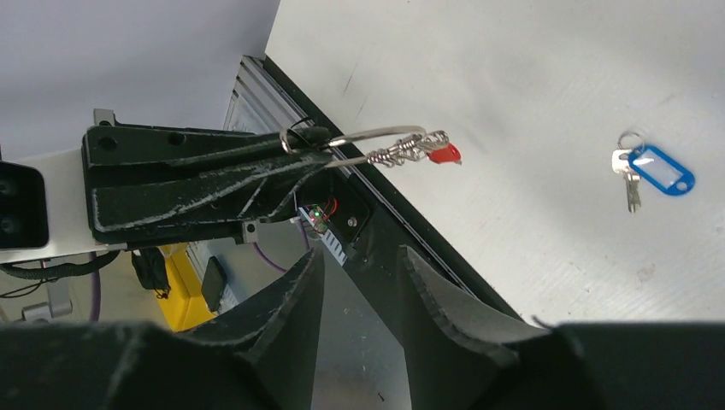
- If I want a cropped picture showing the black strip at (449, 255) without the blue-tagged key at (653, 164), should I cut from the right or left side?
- right
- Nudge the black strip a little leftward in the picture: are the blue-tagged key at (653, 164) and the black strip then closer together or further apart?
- further apart
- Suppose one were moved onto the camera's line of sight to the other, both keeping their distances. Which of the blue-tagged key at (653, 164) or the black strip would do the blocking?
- the blue-tagged key
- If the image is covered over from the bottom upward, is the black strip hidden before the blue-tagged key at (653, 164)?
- yes
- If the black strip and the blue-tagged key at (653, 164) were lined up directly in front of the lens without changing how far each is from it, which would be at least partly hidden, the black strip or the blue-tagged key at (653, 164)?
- the black strip
